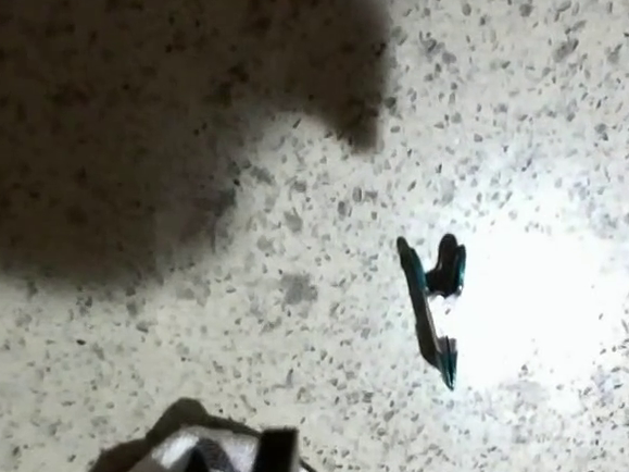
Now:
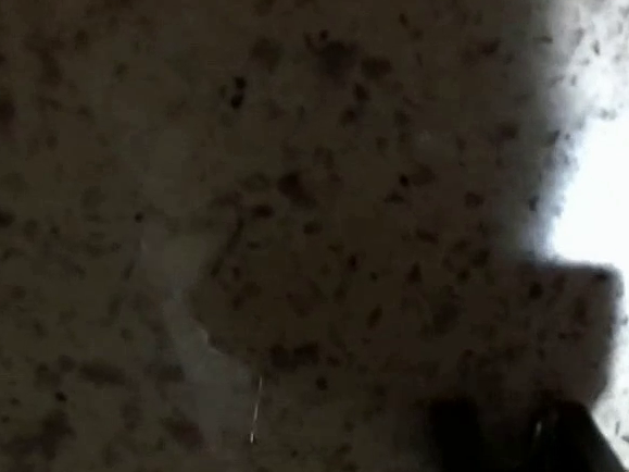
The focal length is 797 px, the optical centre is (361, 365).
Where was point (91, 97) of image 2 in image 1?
[310, 29]
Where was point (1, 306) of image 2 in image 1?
[224, 122]
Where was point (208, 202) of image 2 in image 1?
[348, 99]
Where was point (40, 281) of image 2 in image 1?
[249, 115]
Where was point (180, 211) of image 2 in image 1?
[333, 100]
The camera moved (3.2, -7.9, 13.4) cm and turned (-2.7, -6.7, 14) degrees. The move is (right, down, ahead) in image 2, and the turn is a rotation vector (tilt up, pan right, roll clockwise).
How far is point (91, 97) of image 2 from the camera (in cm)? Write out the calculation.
In image 1: (310, 29)
Lens distortion: small
Without the rotation = (310, 29) rotated by (2.7, 6.7, -14) degrees = (317, -2)
Disparity in x = 317 - 91 = 226 px
Pixels from centre = 317 - 361 = -44 px
Depth = (focal length · move right - pixels from centre · move ahead) / disparity = (797 · 3.2 - (-44) · 13.4) / 226 = (2550.4 - (-589.6)) / 226 = 3140 / 226 = 13.9 cm
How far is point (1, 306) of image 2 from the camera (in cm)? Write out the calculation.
In image 1: (224, 122)
Lens distortion: small
Without the rotation = (224, 122) rotated by (2.7, 6.7, -14) degrees = (257, 115)
Disparity in x = 257 - 1 = 256 px
Pixels from centre = 257 - 361 = -104 px
Depth = (focal length · move right - pixels from centre · move ahead) / disparity = (797 · 3.2 - (-104) · 13.4) / 256 = (2550.4 - (-1393.6)) / 256 = 3944 / 256 = 15.4 cm
